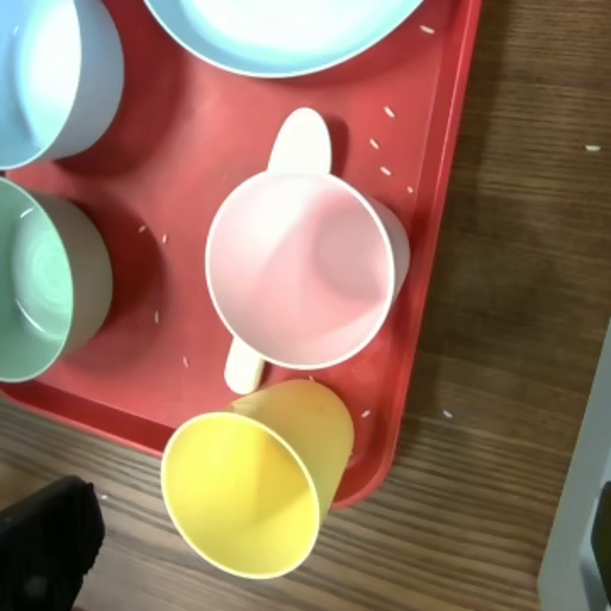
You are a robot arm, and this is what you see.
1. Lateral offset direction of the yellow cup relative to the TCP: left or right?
Left
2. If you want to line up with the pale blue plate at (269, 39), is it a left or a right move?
Left
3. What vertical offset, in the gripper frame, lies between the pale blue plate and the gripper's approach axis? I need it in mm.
78 mm up
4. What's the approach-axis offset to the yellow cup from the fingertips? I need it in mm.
Approx. 159 mm
